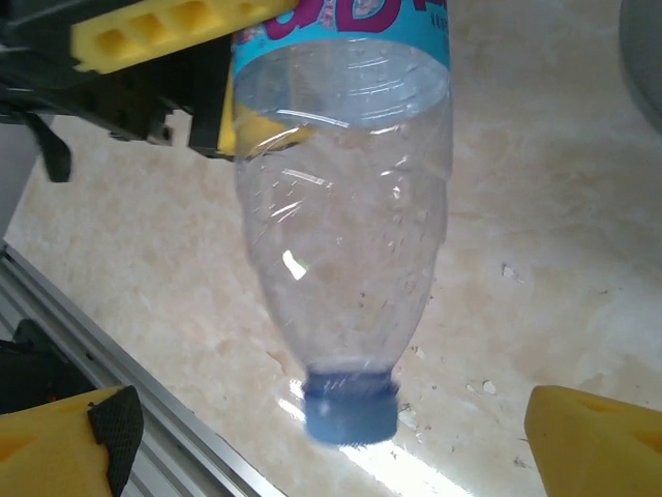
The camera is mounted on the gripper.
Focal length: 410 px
Prompt: Does pixel [604, 110] or pixel [215, 108] sit farther from the camera?
Response: Pixel [604, 110] is more distant.

Prompt: closer one? pixel [545, 178] / pixel [410, 269]
Response: Pixel [410, 269] sits closer.

Prompt: is pixel [479, 373] closer than 50 cm to the camera
Response: yes

Prompt: Guess how far pixel [599, 104] is from the lens. [cm] Round it.
Response: I'd estimate 25 cm.

